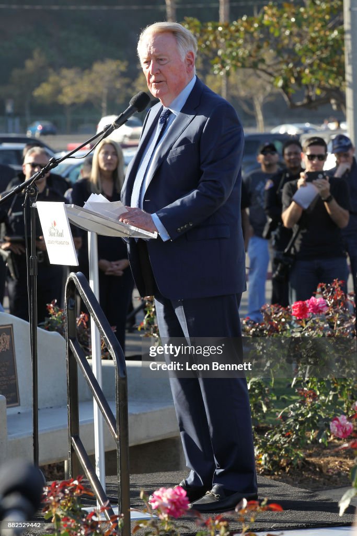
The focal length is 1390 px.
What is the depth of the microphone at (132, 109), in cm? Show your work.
Edges: (101, 139), (147, 93)
Real span across the view ≈ 30.7 cm
Apparent span = √((147 - 101)² + (139 - 93)²) = 65 px
Distance = focal length × real span / apparent span = 1390 × 30.7 / 65 = 656.5 cm
